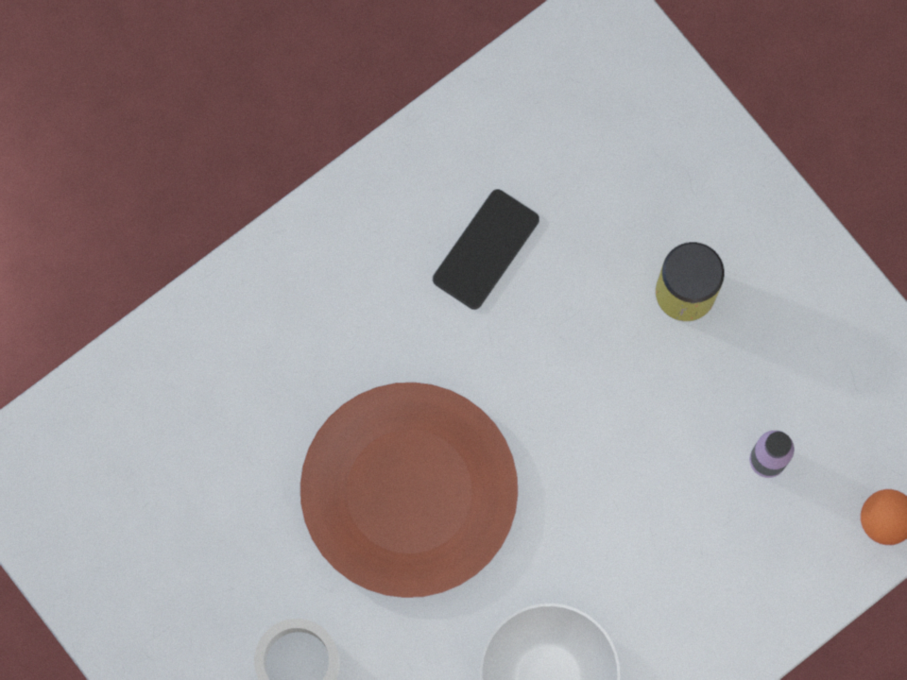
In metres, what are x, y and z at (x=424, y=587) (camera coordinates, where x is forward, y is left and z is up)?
(3.320, 0.034, -0.292)

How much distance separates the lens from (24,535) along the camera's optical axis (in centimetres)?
334.8

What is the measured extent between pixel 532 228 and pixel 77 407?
589 mm

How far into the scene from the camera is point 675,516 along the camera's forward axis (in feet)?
11.016

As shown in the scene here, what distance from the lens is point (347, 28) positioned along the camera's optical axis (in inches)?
172.52

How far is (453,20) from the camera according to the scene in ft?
14.389

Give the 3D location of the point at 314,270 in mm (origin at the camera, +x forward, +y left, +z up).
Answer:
(3418, 169, 84)

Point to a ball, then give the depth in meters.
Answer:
[885,517], 3.293 meters

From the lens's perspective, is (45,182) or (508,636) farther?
(45,182)

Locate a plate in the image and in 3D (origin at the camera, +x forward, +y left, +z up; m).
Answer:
(408, 489), at (3.358, 0.053, -0.178)

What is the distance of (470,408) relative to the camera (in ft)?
11.037

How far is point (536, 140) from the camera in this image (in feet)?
11.332

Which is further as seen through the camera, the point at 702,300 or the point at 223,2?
the point at 223,2

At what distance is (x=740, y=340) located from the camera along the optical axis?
3403 mm

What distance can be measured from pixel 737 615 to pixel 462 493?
0.355 meters

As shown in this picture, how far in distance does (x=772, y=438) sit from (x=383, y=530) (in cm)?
47.3

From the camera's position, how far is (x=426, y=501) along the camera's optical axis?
3356 mm

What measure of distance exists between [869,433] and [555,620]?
17.40 inches
